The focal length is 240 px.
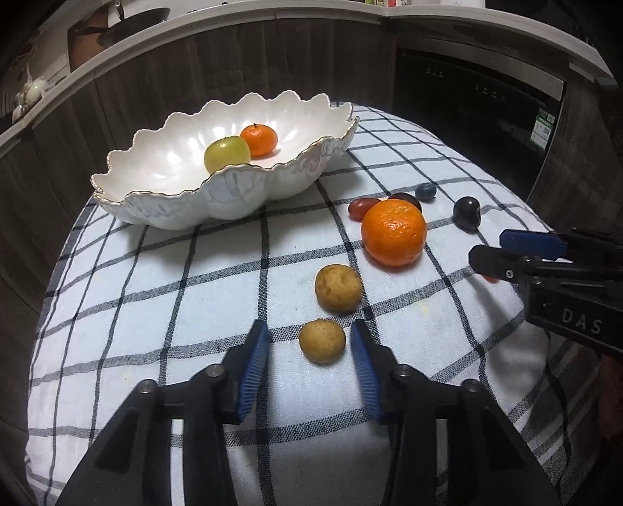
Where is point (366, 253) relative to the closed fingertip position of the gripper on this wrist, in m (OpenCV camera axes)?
(0.040, -0.043, 0.031)

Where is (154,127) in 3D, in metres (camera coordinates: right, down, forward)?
(-0.492, -0.440, 0.551)

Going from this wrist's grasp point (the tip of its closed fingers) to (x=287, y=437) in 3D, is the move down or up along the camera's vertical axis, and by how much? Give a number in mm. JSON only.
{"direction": "down", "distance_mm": 45}

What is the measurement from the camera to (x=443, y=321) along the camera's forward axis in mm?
123

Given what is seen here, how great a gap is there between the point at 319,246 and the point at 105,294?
0.185 meters

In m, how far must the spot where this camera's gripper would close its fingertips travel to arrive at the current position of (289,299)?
0.021

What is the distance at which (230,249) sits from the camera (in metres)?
0.172

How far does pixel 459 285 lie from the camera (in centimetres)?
13.8

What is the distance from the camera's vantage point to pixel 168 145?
0.847 feet

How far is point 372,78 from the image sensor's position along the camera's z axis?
629 millimetres

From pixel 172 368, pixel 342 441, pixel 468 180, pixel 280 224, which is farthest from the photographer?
pixel 468 180

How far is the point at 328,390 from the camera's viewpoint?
0.345 ft

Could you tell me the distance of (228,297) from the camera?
0.474ft

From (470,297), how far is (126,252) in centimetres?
28.4

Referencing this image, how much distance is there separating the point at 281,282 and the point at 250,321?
32 millimetres

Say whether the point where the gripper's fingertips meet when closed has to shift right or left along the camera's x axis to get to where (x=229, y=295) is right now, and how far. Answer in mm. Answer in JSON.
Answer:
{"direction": "left", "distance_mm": 50}

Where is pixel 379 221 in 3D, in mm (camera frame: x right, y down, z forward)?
(43, -26, 138)

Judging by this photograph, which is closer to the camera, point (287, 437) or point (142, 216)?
point (287, 437)

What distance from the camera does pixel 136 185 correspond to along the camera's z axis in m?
0.208

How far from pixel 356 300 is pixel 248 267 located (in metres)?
0.077

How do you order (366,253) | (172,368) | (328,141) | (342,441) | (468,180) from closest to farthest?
(342,441), (172,368), (328,141), (366,253), (468,180)

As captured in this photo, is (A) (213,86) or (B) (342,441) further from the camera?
(A) (213,86)

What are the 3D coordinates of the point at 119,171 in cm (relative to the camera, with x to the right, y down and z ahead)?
(-21.2, -10.5, 19.0)

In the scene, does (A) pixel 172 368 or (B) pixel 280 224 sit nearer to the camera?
(A) pixel 172 368

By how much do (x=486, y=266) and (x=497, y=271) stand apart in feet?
0.037

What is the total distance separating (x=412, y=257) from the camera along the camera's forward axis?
0.457ft

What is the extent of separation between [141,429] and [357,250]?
0.515ft
